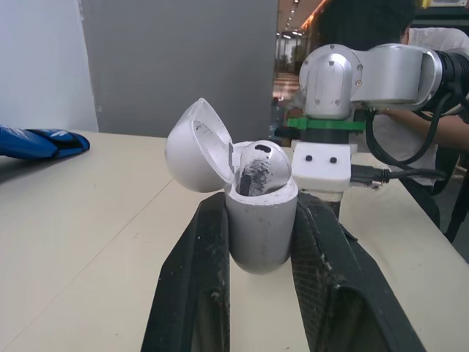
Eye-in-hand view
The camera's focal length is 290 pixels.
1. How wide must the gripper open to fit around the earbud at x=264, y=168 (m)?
0.014 m
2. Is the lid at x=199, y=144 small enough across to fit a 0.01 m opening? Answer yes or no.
No
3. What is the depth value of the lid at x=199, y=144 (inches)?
3.0 in
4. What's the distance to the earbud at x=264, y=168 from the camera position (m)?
0.076 m
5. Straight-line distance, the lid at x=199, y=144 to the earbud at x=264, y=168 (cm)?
1.8 cm
